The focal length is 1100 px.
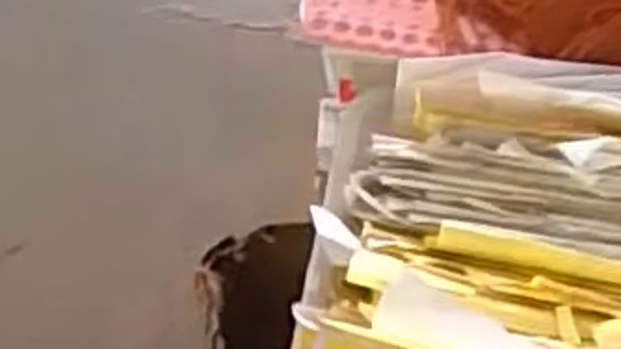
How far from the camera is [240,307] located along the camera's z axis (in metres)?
1.09

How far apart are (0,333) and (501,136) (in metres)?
1.25

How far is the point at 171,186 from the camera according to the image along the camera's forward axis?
5.961 feet

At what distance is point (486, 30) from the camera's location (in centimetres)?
71.4

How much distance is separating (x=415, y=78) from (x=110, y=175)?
48.26 inches

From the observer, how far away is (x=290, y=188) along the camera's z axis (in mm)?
1769

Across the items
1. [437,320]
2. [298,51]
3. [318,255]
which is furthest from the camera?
[298,51]

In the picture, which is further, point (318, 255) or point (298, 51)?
point (298, 51)

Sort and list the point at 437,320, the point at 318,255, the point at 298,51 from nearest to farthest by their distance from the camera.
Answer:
the point at 437,320
the point at 318,255
the point at 298,51

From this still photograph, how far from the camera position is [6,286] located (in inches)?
69.86

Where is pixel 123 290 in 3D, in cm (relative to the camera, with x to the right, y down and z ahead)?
(-29.4, 18.1, 174.9)

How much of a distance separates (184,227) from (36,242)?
0.801 feet

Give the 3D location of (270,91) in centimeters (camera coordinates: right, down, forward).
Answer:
(-6.7, -13.8, 183.0)

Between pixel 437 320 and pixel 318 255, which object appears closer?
pixel 437 320

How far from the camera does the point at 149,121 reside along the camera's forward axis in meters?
1.87

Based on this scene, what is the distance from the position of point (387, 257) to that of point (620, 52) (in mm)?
200

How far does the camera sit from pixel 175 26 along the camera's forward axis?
186.0 cm

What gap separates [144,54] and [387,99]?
4.029 feet

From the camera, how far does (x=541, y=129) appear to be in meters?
0.66

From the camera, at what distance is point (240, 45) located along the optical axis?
1835mm

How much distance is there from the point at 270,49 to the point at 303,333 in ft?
4.12

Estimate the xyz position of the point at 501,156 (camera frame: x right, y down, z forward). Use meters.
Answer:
(0.113, -0.011, 0.653)
